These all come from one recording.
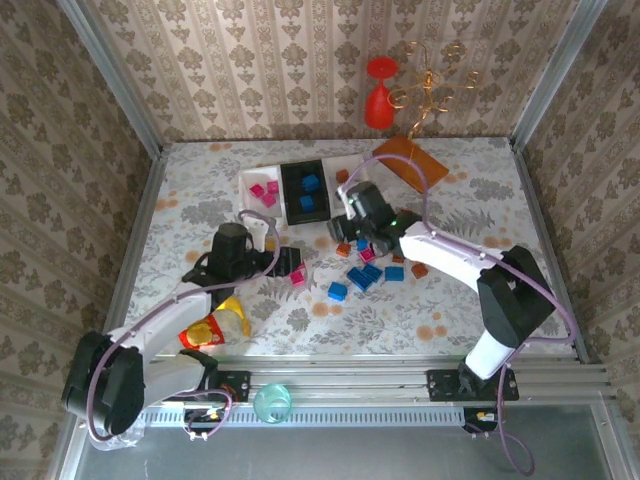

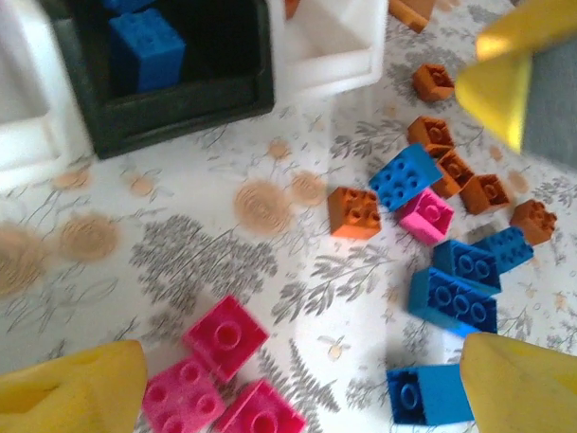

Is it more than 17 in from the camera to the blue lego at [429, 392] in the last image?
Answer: No
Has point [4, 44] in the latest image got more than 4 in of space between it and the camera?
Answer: Yes
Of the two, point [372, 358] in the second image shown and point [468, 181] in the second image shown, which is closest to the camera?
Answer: Point [372, 358] in the second image shown
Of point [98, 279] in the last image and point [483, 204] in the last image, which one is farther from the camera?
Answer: Point [483, 204] in the last image
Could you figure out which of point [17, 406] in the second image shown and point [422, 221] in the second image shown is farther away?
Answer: Point [422, 221] in the second image shown
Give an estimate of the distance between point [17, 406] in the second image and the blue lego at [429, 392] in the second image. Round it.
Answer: 8 in
